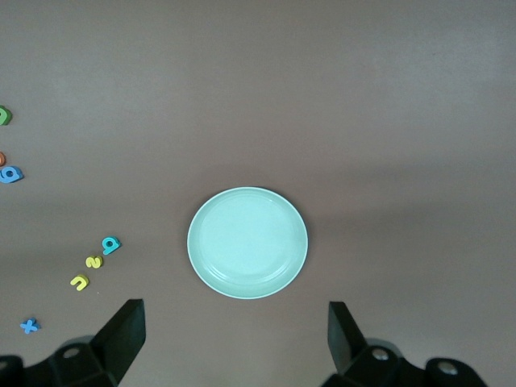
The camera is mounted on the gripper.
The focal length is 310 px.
Distance from the fingertips to the green plate near column 247, row 243: 371 mm.
